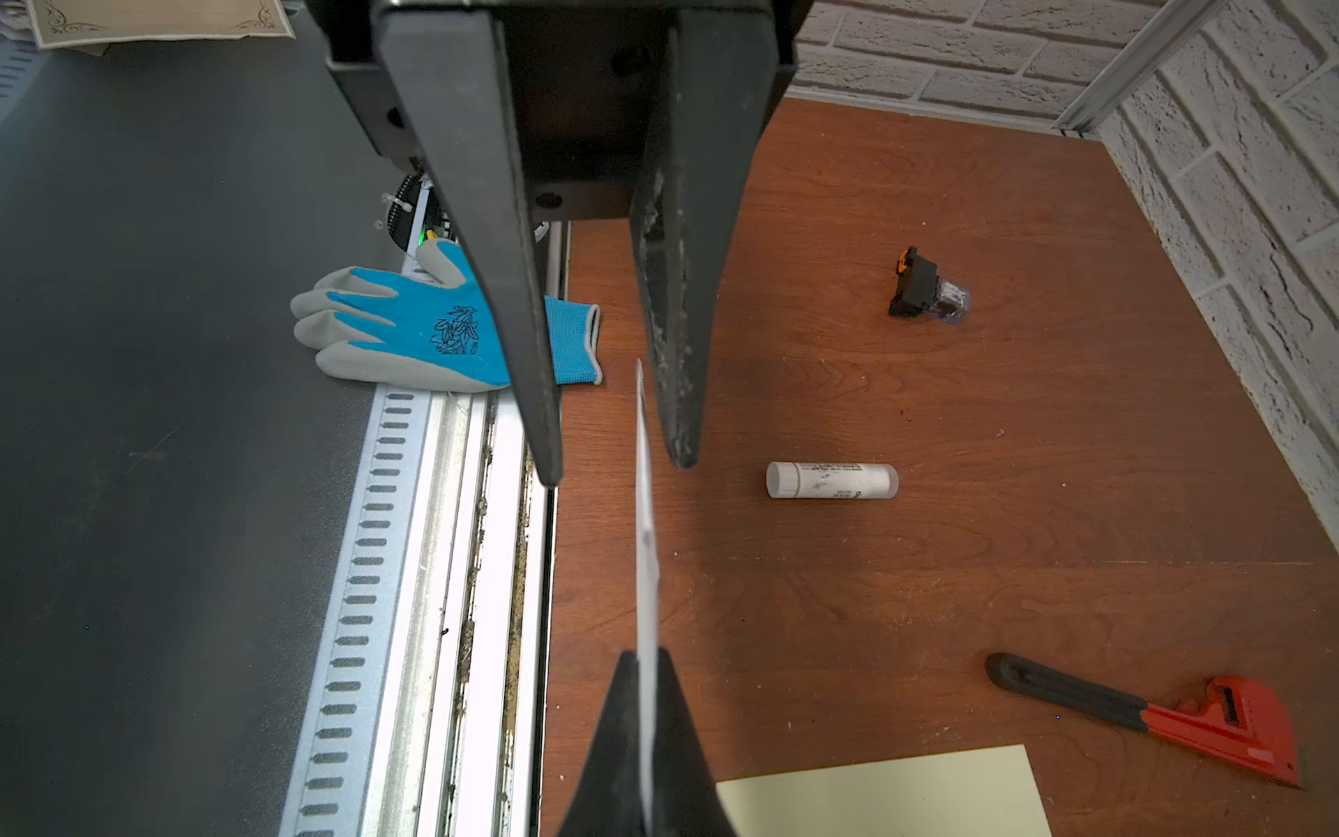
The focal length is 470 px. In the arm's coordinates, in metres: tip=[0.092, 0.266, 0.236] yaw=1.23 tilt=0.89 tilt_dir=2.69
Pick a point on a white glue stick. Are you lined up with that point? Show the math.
White glue stick: pixel (834, 480)
Spot straight below the gripper: (587, 644)
Offset right in the image ≈ 0.180 m
Offset up in the image ≈ 0.102 m
Image right, in the arm's axes = (cos(yaw), sin(yaw)) = (cos(1.23), sin(1.23)) = (0.334, 0.942)
Image up, in the arm's axes = (-sin(yaw), cos(yaw)) = (-0.942, 0.334)
Move = offset right · image right + offset up · image up = 0.180 · (0.334, 0.942) + 0.102 · (-0.942, 0.334) = (-0.036, 0.204) m
Target = tip + move = (0.092, 0.266) + (-0.036, 0.204) = (0.056, 0.470) m
Length of the move = √((-0.036)² + 0.204²) = 0.207 m
Lined up (within 0.02 m)? 0.207 ≥ 0.02, so no
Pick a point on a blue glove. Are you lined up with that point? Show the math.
Blue glove: pixel (397, 329)
Spot straight below the gripper: (587, 644)
Offset right in the image ≈ -0.147 m
Offset up in the image ≈ 0.199 m
Image right, in the arm's axes = (cos(yaw), sin(yaw)) = (cos(1.23), sin(1.23)) = (0.334, 0.942)
Image up, in the arm's axes = (-sin(yaw), cos(yaw)) = (-0.942, 0.334)
Move = offset right · image right + offset up · image up = -0.147 · (0.334, 0.942) + 0.199 · (-0.942, 0.334) = (-0.237, -0.072) m
Target = tip + move = (0.092, 0.266) + (-0.237, -0.072) = (-0.145, 0.194) m
Length of the move = √((-0.237)² + (-0.072)²) = 0.248 m
Lined up (within 0.02 m)? 0.248 ≥ 0.02, so no
